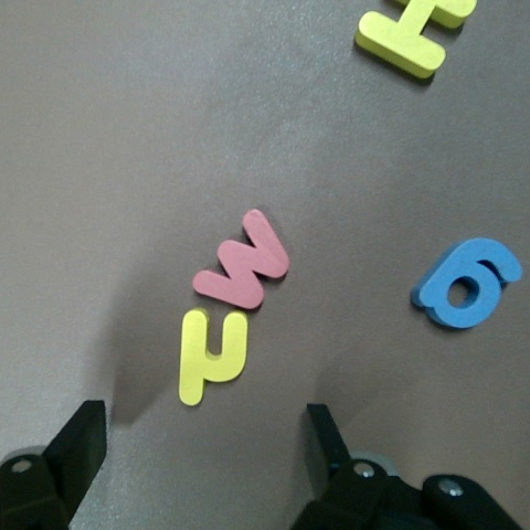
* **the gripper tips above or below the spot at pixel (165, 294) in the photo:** below
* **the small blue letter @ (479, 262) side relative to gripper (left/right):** right
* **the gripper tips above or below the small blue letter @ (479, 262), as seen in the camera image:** below
